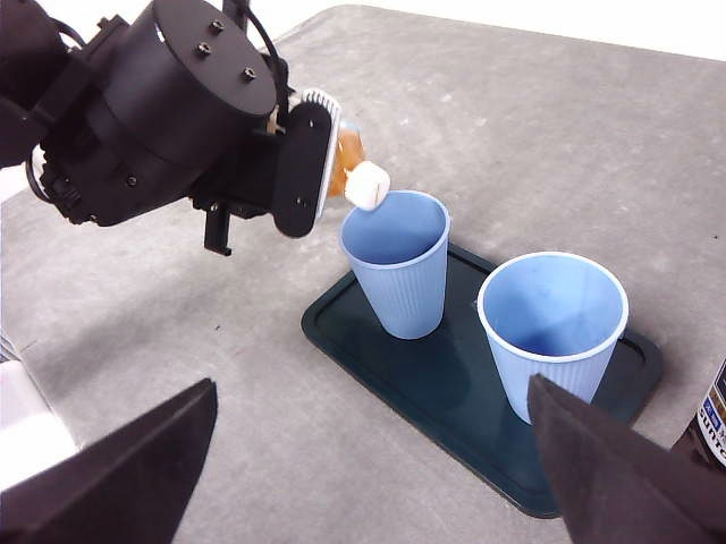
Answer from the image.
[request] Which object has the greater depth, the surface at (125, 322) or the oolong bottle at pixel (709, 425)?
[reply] the surface at (125, 322)
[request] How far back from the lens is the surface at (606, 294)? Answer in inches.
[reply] around 12.4in
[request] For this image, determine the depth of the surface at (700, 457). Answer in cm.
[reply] around 25.2cm
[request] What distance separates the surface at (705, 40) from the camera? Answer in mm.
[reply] around 616mm
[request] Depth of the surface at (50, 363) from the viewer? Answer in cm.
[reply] around 51.7cm
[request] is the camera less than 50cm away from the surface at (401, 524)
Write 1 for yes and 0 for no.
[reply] 1
